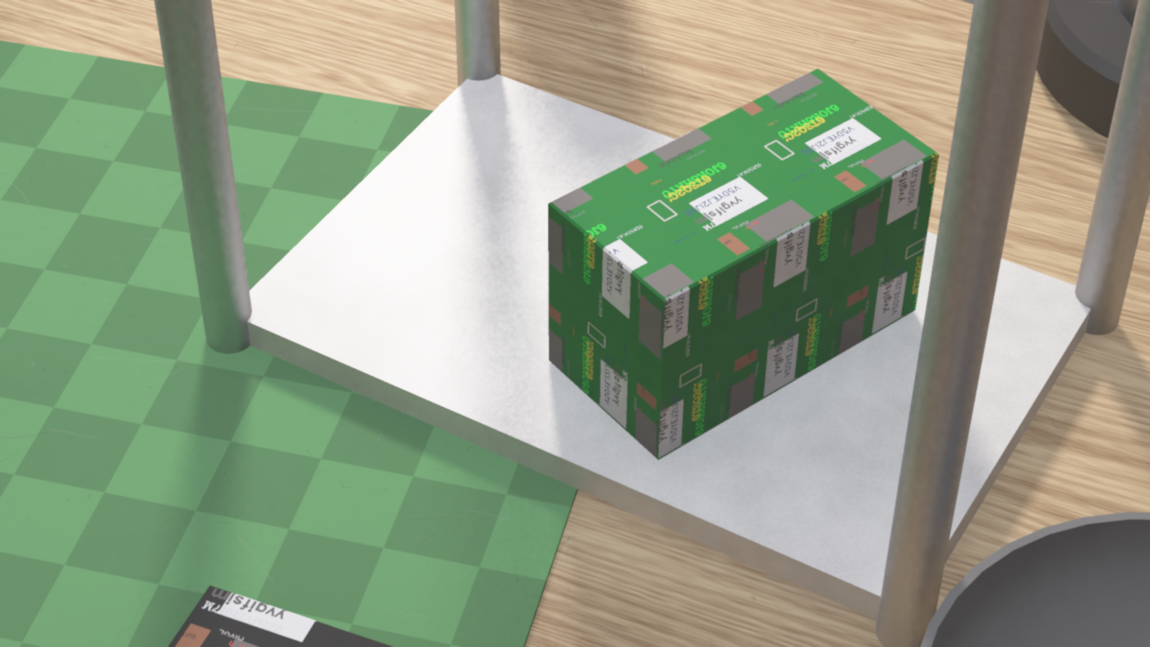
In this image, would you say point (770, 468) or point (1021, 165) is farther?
point (1021, 165)

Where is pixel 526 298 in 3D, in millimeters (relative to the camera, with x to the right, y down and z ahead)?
(-18, -9, 809)

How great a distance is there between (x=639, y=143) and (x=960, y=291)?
0.965 ft

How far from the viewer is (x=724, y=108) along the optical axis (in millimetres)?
914

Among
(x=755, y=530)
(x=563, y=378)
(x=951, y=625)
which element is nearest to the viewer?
(x=951, y=625)

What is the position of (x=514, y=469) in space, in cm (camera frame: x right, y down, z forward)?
(-2.1, 5.0, 76.4)

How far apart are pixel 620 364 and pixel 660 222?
0.051m

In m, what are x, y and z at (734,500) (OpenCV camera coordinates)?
(0.053, 0.059, 0.738)

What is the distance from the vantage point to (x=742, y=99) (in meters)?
0.919

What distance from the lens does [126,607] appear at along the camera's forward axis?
0.719m

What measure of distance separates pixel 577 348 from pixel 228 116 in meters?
0.223

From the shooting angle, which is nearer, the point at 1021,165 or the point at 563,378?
the point at 563,378

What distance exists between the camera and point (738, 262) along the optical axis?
71.3 centimetres

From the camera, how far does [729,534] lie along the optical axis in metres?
0.729

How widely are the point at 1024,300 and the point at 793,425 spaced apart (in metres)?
0.110

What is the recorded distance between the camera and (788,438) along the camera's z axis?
759 millimetres

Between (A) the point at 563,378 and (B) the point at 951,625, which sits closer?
(B) the point at 951,625

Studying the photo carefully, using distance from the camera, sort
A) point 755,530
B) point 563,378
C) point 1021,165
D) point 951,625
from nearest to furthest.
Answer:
point 951,625 → point 755,530 → point 563,378 → point 1021,165

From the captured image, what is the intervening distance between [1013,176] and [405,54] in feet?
1.371

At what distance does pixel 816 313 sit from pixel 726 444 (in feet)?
0.181

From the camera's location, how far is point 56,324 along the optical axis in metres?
0.815

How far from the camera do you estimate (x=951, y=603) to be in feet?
2.186

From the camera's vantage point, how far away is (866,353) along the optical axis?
78.9cm
